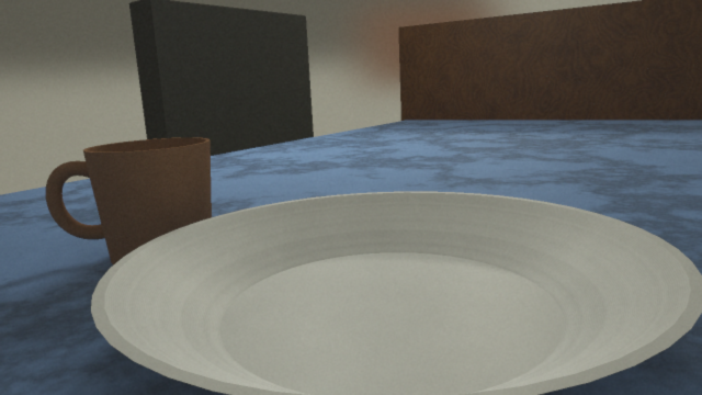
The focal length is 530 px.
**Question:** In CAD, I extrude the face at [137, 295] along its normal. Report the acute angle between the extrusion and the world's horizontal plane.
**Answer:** 55 degrees

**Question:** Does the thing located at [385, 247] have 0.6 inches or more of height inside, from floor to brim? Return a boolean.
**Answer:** True

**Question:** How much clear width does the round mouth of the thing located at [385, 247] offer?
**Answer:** 9.4 inches

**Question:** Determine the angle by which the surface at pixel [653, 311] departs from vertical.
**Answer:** 55 degrees

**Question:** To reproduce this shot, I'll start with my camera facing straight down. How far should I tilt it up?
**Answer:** 78 degrees

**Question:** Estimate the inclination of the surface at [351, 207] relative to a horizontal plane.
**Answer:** 35 degrees

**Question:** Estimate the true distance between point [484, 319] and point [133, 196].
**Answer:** 8.5 inches

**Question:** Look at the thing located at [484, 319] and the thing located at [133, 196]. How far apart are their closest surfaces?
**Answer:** 1.1 inches

